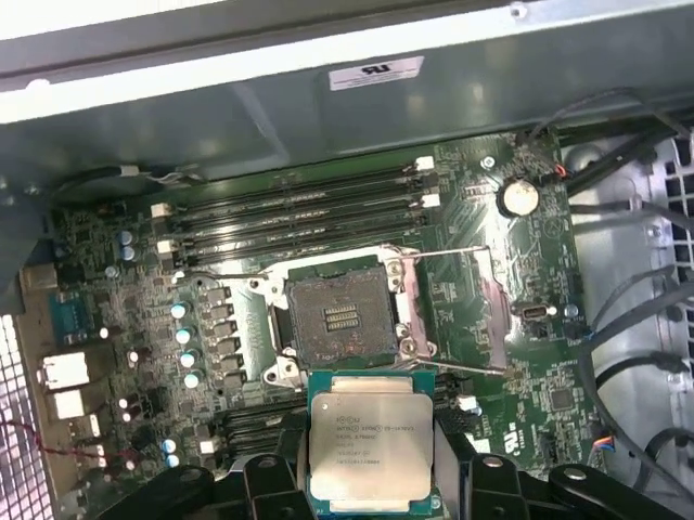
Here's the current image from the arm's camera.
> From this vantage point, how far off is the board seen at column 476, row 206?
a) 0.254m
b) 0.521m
a) 0.254m
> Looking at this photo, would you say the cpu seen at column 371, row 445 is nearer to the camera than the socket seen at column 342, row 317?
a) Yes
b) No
a) Yes
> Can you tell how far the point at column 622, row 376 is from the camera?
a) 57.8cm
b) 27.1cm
b) 27.1cm
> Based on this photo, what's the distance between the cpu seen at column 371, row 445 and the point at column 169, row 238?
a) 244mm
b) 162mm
b) 162mm
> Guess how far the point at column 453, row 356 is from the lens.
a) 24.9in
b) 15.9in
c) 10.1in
c) 10.1in
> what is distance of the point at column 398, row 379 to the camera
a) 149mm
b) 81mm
a) 149mm
